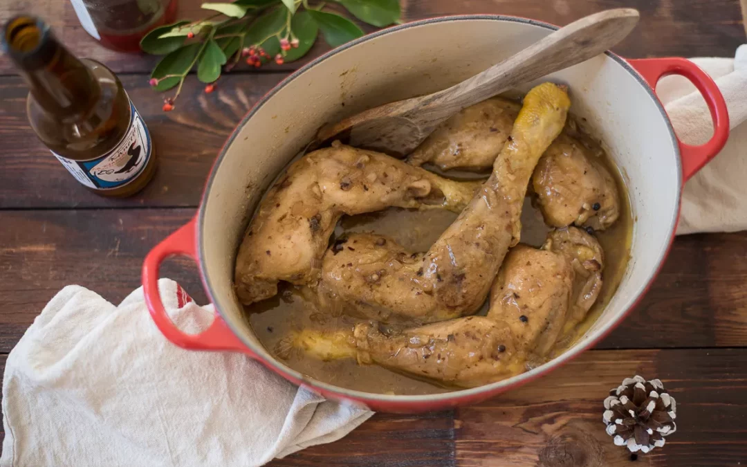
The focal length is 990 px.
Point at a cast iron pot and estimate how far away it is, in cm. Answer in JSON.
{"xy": [420, 74], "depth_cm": 67.6}
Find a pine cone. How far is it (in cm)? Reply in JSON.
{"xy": [640, 414], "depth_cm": 62.3}
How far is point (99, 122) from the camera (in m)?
0.62
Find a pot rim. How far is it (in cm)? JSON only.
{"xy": [467, 391], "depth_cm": 55.1}
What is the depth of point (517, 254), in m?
0.65
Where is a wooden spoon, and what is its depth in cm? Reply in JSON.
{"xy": [483, 86], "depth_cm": 62.7}
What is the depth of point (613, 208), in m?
0.66
